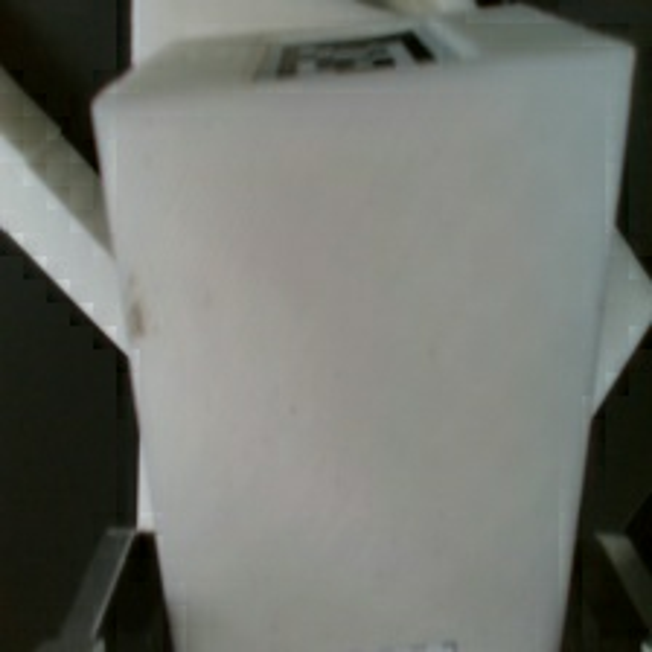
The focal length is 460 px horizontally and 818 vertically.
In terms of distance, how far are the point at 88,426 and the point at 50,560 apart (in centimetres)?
5.7

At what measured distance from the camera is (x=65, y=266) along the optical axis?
19.3 centimetres

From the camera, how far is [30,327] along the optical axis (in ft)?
0.726

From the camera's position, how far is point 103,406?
0.234 m

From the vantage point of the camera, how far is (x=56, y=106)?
210mm

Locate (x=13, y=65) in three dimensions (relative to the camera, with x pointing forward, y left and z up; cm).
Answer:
(20.4, 14.1, 6.4)

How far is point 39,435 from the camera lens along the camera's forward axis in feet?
0.775

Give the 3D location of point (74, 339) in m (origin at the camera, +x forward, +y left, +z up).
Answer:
(0.224, 0.124, -0.005)

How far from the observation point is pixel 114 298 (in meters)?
0.199

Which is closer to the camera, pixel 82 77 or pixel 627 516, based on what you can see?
pixel 82 77

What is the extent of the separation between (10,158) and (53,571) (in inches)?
5.54

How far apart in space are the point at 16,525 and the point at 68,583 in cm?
3.3

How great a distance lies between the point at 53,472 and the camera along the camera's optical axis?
0.794ft

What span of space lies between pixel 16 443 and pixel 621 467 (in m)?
0.329

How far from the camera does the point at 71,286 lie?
0.196m

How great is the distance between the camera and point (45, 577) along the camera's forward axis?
0.258 meters

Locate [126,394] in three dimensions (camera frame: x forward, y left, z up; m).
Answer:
(0.233, 0.103, -0.021)

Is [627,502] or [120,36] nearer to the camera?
[120,36]

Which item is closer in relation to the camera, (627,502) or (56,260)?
(56,260)

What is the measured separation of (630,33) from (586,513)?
152 millimetres
